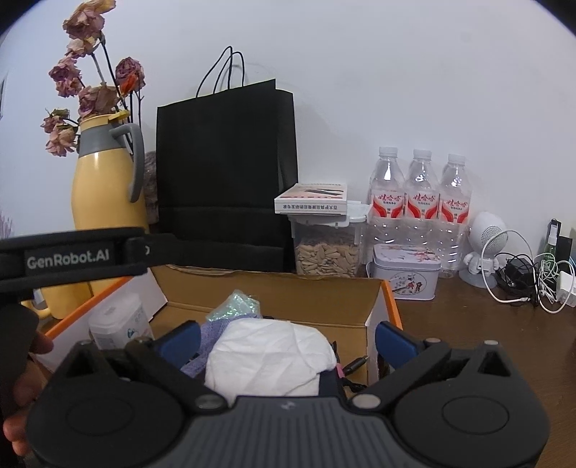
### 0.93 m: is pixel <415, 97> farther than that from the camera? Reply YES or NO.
NO

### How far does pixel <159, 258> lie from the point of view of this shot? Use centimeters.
13.8 cm

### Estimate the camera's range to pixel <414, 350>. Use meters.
0.092 m

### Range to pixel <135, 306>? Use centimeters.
23.1 cm

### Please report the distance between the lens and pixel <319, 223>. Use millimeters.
373 mm

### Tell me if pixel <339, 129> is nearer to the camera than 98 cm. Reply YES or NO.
YES

